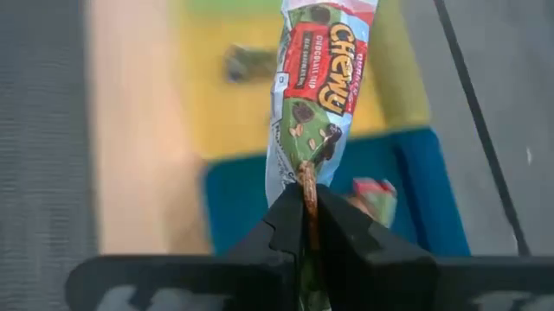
Pixel (169, 274) has a depth from the camera of 3.4 cm.
For pixel (90, 171) versus the red-green granola bar located at (318, 79), closer to the camera is the red-green granola bar located at (318, 79).
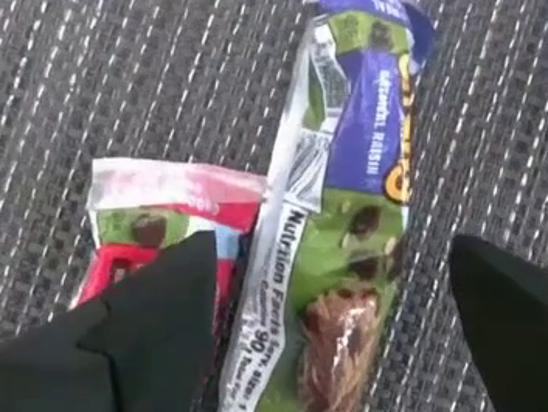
The red-green bar located at (152, 210) has a depth from the camera of 11.0 cm.
For the green-and-purple Granola Bar located at (339, 289) versus pixel (539, 48), closer to the camera is the green-and-purple Granola Bar located at (339, 289).
